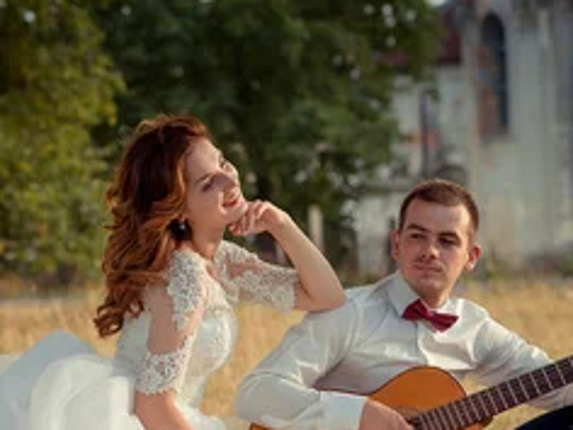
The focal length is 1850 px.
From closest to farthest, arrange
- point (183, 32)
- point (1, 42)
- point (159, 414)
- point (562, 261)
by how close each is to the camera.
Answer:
point (159, 414) < point (1, 42) < point (183, 32) < point (562, 261)

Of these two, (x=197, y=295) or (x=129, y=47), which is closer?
(x=197, y=295)

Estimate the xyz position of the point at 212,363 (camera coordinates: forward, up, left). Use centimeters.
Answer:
(584, -47, 23)

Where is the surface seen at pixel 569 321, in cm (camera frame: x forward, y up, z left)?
(1523, -87, -230)

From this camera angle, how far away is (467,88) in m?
46.7

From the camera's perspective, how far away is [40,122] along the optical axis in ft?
60.6

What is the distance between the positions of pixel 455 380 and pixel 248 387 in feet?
2.13

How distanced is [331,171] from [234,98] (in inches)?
118

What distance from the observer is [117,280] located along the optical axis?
571 centimetres

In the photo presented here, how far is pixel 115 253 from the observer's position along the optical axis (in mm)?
5695

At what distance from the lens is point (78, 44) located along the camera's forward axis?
18.2 meters

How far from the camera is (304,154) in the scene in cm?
3698

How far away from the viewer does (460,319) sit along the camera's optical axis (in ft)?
20.1

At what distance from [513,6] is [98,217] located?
2588cm

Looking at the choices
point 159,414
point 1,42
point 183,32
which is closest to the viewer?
point 159,414

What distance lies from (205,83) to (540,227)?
11.4 meters

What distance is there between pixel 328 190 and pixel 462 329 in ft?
106

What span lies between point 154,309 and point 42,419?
568mm

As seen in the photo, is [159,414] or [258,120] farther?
[258,120]

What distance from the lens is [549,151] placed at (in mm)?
43764

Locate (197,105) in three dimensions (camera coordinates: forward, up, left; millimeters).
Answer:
(35466, 2084, 1693)

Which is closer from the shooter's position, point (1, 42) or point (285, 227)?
point (285, 227)

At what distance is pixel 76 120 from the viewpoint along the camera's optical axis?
1929cm
